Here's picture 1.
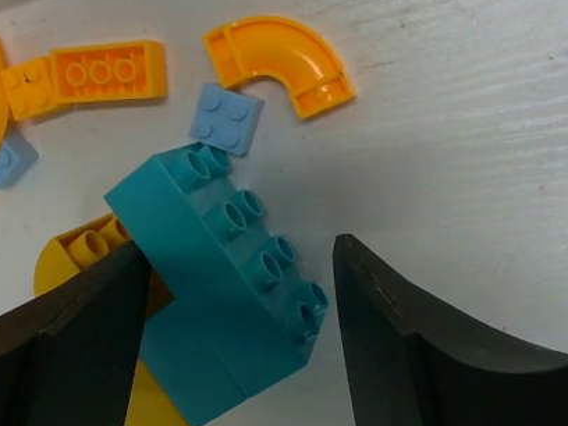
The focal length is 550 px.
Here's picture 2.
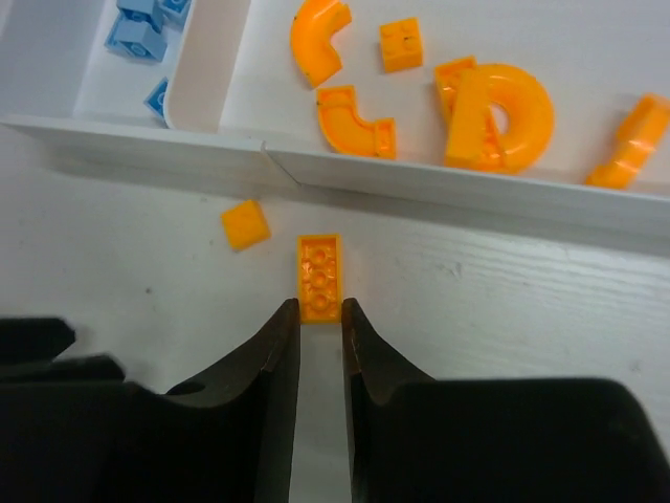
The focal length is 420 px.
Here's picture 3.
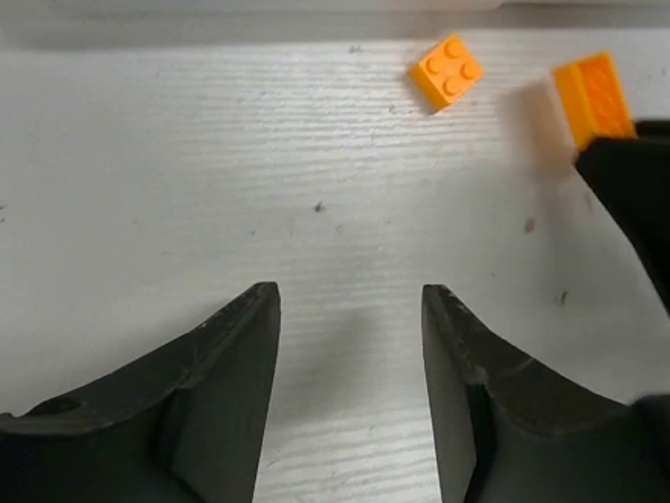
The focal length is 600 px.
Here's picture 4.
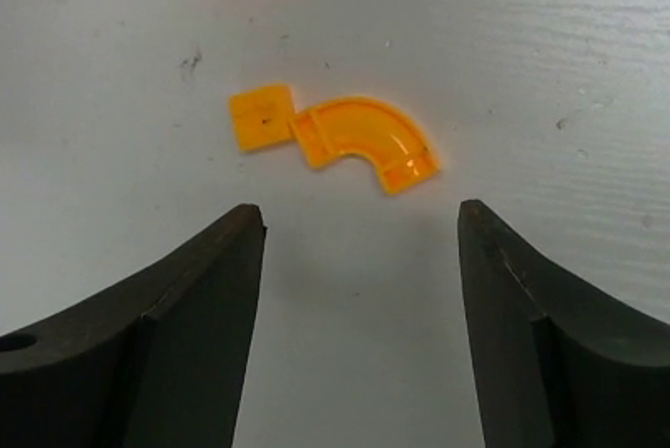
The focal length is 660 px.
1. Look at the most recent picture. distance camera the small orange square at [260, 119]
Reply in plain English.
Estimated at 190 mm.
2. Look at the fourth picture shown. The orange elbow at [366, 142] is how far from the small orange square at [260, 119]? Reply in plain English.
About 32 mm, straight-line.
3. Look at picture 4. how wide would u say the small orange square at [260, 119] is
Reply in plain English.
Roughly 19 mm.
